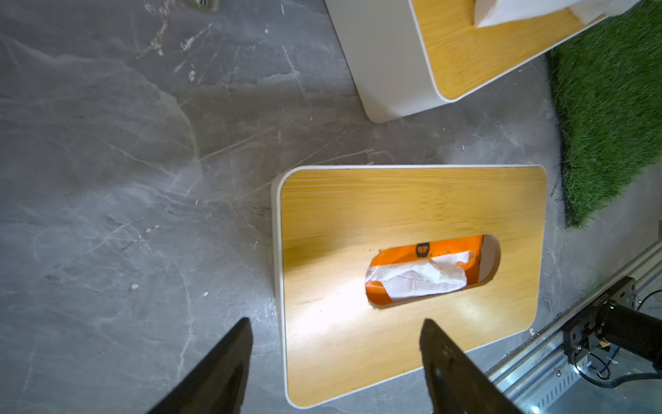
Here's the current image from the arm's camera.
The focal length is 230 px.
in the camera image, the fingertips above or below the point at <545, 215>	below
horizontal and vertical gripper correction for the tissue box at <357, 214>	1 centimetre to the right; 2 centimetres up
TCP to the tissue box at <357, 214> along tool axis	5 centimetres
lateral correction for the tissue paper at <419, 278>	right
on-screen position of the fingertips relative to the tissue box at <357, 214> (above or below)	below
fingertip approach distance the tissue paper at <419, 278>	5 centimetres
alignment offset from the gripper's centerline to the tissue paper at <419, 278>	6 centimetres right; 2 centimetres down
